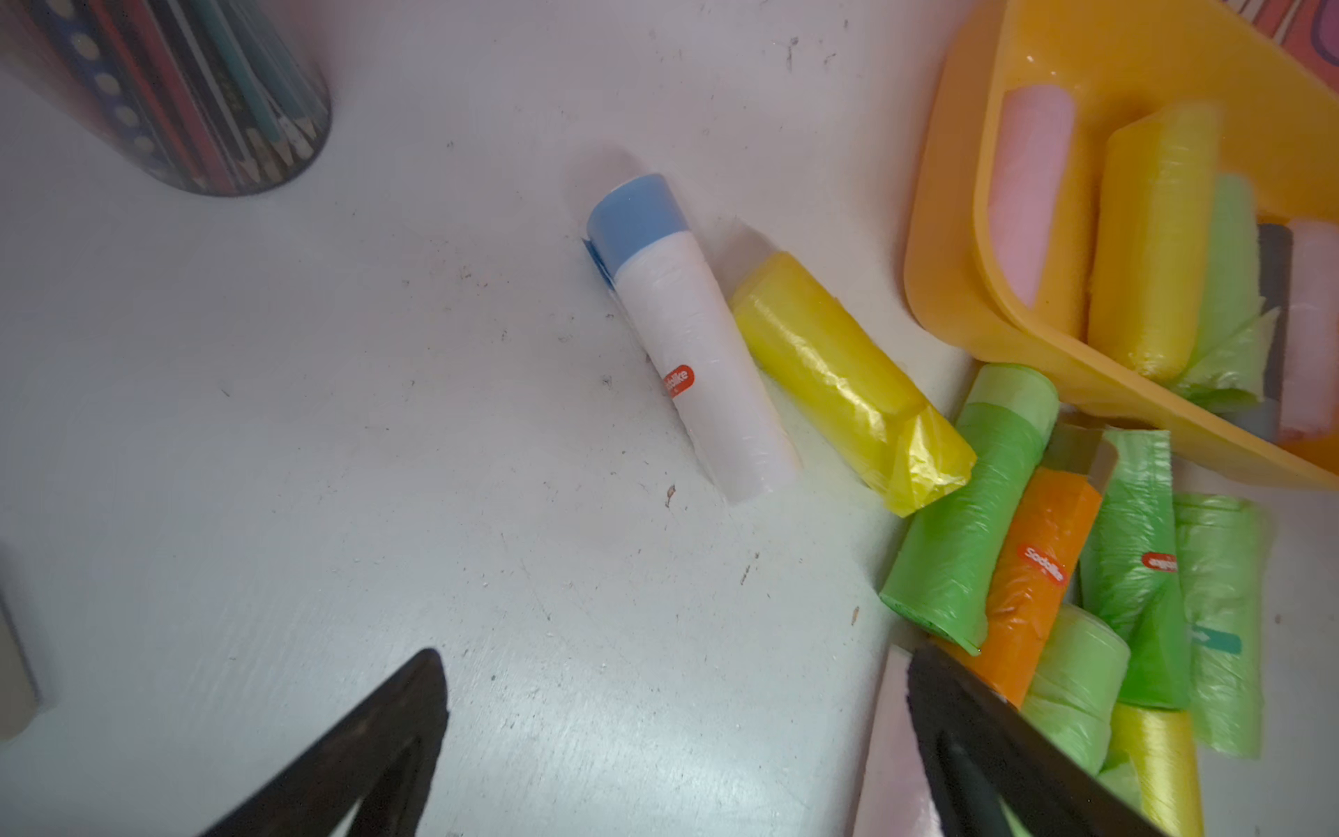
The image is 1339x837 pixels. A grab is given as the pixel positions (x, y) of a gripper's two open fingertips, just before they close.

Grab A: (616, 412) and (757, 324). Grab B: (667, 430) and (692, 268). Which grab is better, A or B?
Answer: A

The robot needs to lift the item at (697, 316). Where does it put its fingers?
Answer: [[608, 382], [746, 315]]

